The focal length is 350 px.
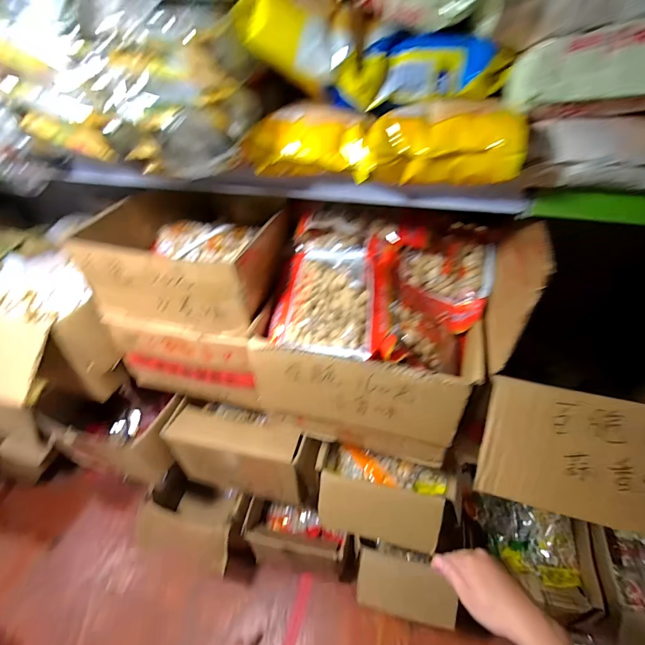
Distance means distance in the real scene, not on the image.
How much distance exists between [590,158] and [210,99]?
449 millimetres

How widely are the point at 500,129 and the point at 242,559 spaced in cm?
161.0

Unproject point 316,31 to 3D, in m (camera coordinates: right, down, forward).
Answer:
(-0.007, -0.331, 0.394)

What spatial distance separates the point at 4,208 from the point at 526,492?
5.102 ft

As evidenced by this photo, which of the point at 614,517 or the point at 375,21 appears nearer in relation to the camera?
the point at 375,21

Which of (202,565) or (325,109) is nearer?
(325,109)

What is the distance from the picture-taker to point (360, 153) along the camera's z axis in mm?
438

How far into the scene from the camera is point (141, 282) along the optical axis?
61.0cm

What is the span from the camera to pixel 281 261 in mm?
737

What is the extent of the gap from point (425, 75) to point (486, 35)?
0.070 m

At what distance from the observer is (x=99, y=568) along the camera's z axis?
142.6 centimetres

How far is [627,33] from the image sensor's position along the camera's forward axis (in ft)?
1.115

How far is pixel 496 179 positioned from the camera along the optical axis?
1.345 feet

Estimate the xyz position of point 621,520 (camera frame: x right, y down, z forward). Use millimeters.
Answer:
(410, 273, 475)

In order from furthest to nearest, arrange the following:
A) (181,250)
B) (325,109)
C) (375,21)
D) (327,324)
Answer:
(181,250) → (327,324) → (325,109) → (375,21)

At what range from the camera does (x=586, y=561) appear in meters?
1.094

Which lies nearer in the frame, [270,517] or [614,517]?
[614,517]

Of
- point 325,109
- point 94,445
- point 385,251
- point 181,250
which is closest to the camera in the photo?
point 325,109

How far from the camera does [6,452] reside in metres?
1.380

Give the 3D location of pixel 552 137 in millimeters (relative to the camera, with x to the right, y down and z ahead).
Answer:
(266, -215, 401)

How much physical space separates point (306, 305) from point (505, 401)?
34.5 centimetres

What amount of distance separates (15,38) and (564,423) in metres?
0.850

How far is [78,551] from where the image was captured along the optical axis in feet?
4.761
